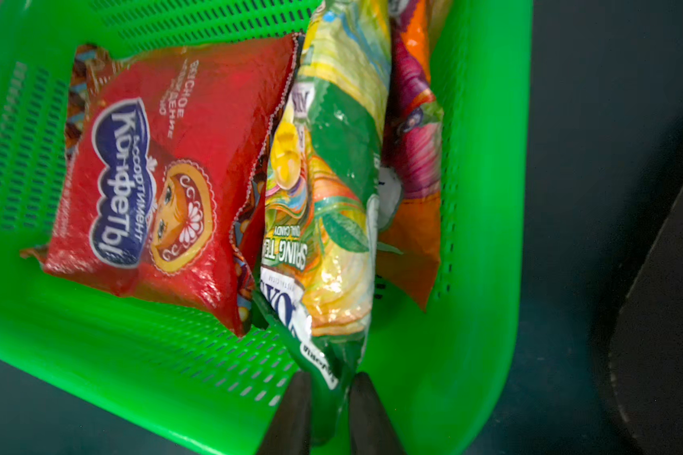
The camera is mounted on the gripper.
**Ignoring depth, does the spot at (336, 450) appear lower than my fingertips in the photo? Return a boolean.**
True.

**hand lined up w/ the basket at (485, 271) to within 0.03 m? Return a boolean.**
false

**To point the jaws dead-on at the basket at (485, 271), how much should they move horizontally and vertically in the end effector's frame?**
Shift 0.057 m right and 0.037 m up.

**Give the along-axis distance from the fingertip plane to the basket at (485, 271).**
Around 0.016 m forward.

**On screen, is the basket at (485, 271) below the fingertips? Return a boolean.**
False.

